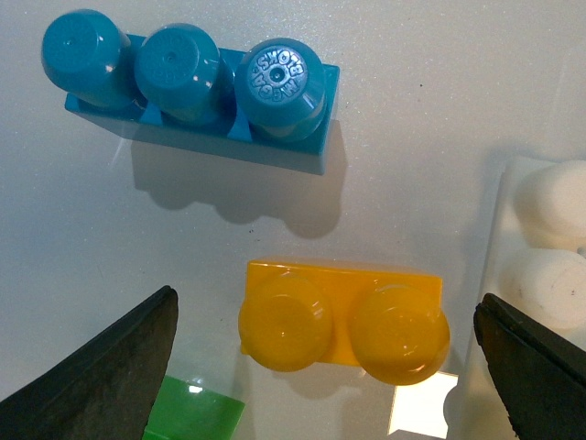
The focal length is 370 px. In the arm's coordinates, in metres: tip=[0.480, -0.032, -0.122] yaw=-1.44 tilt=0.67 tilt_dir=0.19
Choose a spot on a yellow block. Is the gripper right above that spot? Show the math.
Yellow block: pixel (343, 321)
Where the gripper would land: (323, 301)
Offset right in the picture ≈ 0.007 m
Offset up in the picture ≈ -0.007 m
Picture right, in the arm's axes = (cos(yaw), sin(yaw)) = (cos(-1.44), sin(-1.44)) = (0.130, -0.991)
Picture up, in the arm's axes = (-sin(yaw), cos(yaw)) = (0.991, 0.130)
Move = offset right × picture right + offset up × picture up = 0.007 × (0.130, -0.991) + (-0.007) × (0.991, 0.130) = (-0.006, -0.008) m
New position = tip + move = (0.480, -0.032) + (-0.006, -0.008) = (0.474, -0.040) m
Length of the move = √((-0.006)² + (-0.008)²) = 0.010 m
Lined up (within 0.02 m)? 0.010 < 0.02, so yes
